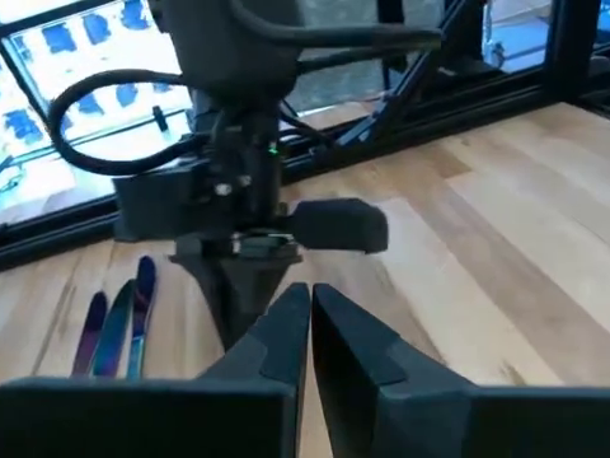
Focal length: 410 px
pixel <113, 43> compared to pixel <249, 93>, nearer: pixel <249, 93>
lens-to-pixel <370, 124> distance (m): 0.466
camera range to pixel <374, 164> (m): 0.471
